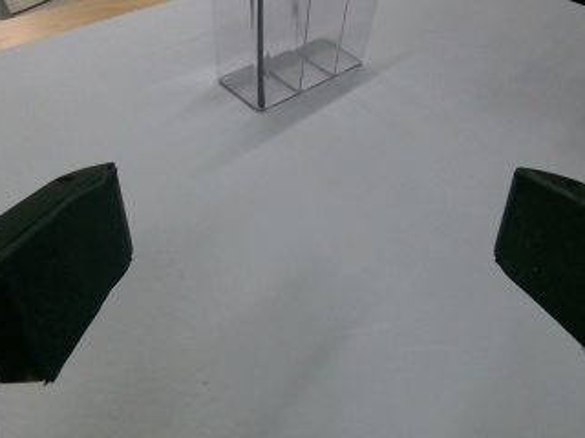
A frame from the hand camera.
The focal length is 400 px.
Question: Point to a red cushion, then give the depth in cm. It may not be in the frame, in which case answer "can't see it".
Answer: can't see it

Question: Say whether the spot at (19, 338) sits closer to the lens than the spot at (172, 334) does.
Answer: yes

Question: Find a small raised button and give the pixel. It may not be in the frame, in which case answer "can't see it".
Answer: can't see it

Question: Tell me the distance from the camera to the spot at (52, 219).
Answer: ~6.6 centimeters

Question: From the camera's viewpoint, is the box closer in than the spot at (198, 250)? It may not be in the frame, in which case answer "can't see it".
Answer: no

